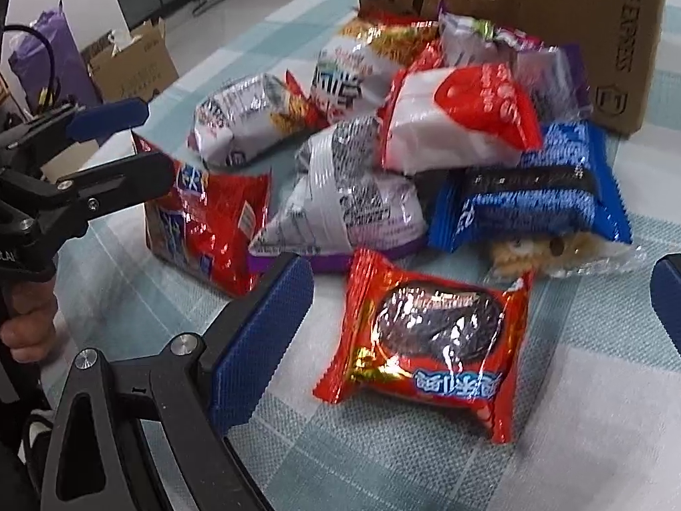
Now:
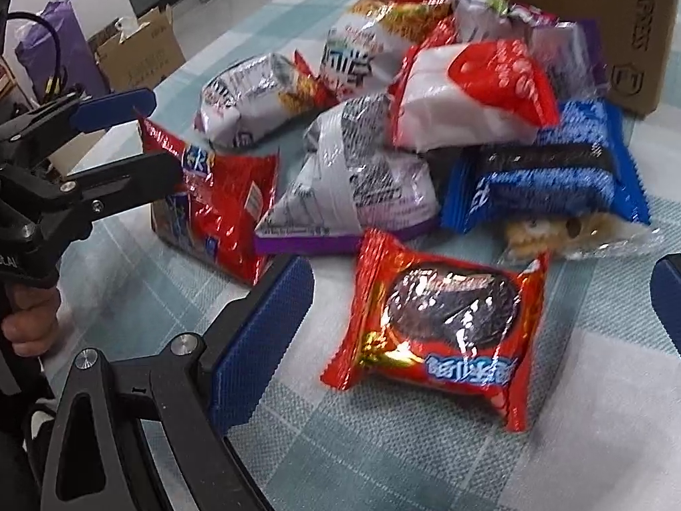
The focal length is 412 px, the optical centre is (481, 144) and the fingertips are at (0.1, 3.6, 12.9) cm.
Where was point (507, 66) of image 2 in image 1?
[491, 91]
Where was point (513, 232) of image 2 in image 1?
[498, 252]
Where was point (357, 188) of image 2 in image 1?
[347, 209]
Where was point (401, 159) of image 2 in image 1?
[390, 180]
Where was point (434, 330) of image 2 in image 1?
[421, 347]
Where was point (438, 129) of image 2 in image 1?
[424, 152]
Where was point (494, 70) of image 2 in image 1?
[479, 95]
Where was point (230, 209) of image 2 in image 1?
[223, 228]
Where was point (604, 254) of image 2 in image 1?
[587, 272]
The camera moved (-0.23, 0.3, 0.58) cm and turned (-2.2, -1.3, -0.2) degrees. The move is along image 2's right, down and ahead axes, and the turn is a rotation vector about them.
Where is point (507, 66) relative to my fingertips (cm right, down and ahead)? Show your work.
Match in image 1: (491, 91)
Lens distortion: small
Corrected for the turn = (491, 91) rotated by (2.2, 1.3, 0.2) degrees = (501, 75)
Shift in y = 75 - 66 = 9 px, too small to triangulate
Depth by eye ≈ 16.5 cm
Right of the camera = (x - centre x) × depth / focal length = (507 - 481) × 16.5 / 412 = 1.0 cm
Down from the camera = (y - centre y) × depth / focal length = (66 - 144) × 16.5 / 412 = -3.1 cm
From the fingertips = (right, down, depth) - fingertips = (1.0, -3.1, 16.5) - (0.1, 3.6, 12.9) = (0.9, -6.7, 3.6) cm
Between the fingers? no
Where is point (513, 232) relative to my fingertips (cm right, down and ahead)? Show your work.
Match in image 1: (498, 252)
Lens distortion: small
Corrected for the turn = (498, 252) rotated by (2.2, 1.3, 0.2) degrees = (507, 235)
Shift in x = 507 - 513 = -6 px, too small to triangulate
Depth by eye ≈ 17.0 cm
Right of the camera = (x - centre x) × depth / focal length = (513 - 481) × 17.0 / 412 = 1.3 cm
Down from the camera = (y - centre y) × depth / focal length = (232 - 144) × 17.0 / 412 = 3.6 cm
From the fingertips = (right, down, depth) - fingertips = (1.3, 3.6, 17.0) - (0.1, 3.6, 12.9) = (1.2, 0.0, 4.1) cm
Between the fingers? no
